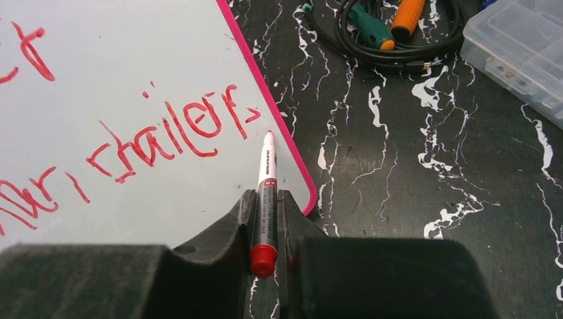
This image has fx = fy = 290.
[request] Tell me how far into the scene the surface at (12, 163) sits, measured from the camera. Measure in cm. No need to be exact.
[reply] 22 cm
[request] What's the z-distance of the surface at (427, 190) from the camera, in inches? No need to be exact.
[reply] 10 in
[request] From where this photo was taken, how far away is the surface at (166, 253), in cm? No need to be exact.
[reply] 4 cm
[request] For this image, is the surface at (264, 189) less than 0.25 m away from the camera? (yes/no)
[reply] yes
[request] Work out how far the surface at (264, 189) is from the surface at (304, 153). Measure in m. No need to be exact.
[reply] 0.18 m
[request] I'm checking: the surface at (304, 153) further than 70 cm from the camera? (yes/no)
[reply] no
